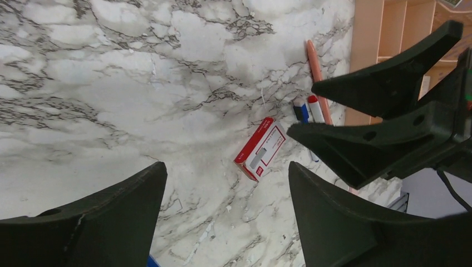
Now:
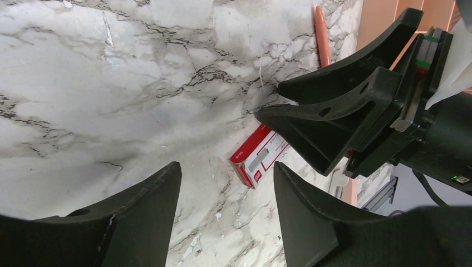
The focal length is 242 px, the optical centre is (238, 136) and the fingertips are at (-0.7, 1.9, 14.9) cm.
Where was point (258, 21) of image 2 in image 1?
[259, 54]
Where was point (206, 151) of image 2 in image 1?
[219, 152]
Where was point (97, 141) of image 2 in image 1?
[143, 139]
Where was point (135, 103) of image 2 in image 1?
[168, 114]
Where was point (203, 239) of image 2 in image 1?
[216, 227]
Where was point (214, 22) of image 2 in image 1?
[225, 56]
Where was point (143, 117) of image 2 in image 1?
[174, 124]
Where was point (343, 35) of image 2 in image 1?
[335, 61]
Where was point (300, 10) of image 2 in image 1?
[294, 44]
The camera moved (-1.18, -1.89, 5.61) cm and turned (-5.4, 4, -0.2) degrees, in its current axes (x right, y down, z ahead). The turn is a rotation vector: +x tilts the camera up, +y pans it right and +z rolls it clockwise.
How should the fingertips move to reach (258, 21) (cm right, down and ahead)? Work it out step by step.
Same point in image 1: (259, 54)
Lens distortion: small
Corrected for the turn = (259, 54) rotated by (5.4, -4, 0.2) degrees = (243, 28)
Disparity in x = 243 − 258 = -15 px
Pixels from centre = 243 − 238 = 5 px
Depth = (focal length × move right − pixels from centre × move ahead) / disparity = (242 × (-1.18) − 5 × 5.61) / (-15) = (-285.56 − 28.05) / (-15) = -313.61 / (-15) = 20.9 cm
Right of the camera = (x − centre x) × depth / focal length = (258 − 238) × 20.9 / 242 = 1.7 cm
Down from the camera = (y − centre y) × depth / focal length = (21 − 136) × 20.9 / 242 = -9.9 cm
From the fingertips = (right, down, depth) − fingertips = (1.7, -9.9, 20.9) − (-0.7, 1.9, 14.9) = (2.4, -11.8, 6.0) cm
Would closing now pinch that exact spot? no
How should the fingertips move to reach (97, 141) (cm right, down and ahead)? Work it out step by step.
Same point in image 1: (143, 139)
Lens distortion: small
Corrected for the turn = (143, 139) rotated by (5.4, -4, 0.2) degrees = (123, 116)
Disparity in x = 123 − 97 = 26 px
Pixels from centre = 123 − 238 = -115 px
Depth = (focal length × move right − pixels from centre × move ahead) / disparity = (242 × (-1.18) − (-115) × 5.61) / 26 = (-285.56 − (-645.15)) / 26 = 359.59 / 26 = 13.8 cm
Right of the camera = (x − centre x) × depth / focal length = (97 − 238) × 13.8 / 242 = -8.0 cm
Down from the camera = (y − centre y) × depth / focal length = (141 − 136) × 13.8 / 242 = 0.3 cm
From the fingertips = (right, down, depth) − fingertips = (-8.0, 0.3, 13.8) − (-0.7, 1.9, 14.9) = (-7.3, -1.6, -1.1) cm
Would closing now pinch that exact spot? no
